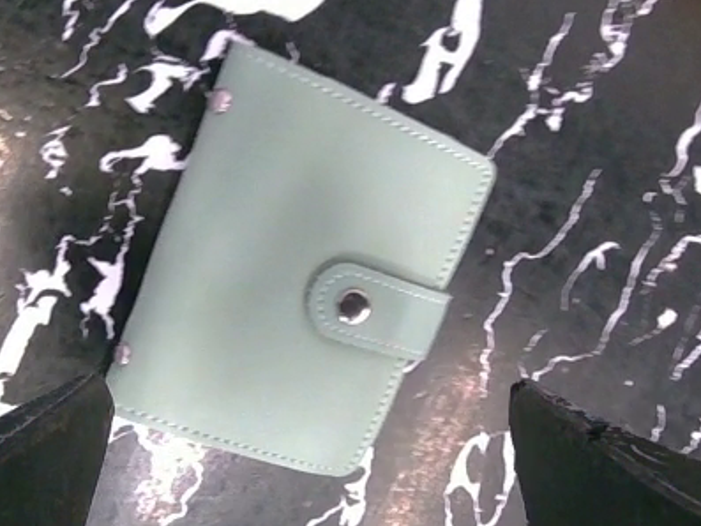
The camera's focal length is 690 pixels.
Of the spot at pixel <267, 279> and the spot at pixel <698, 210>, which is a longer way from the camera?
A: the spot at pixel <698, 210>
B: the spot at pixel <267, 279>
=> A
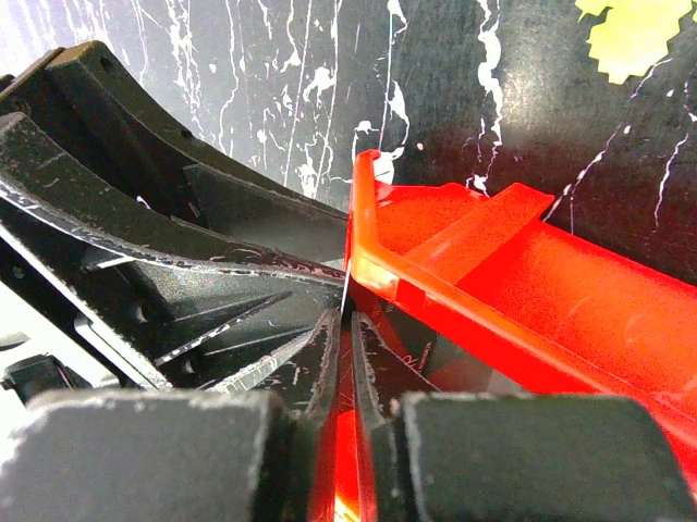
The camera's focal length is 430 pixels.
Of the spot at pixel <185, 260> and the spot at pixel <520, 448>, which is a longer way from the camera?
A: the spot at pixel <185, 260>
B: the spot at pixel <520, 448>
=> A
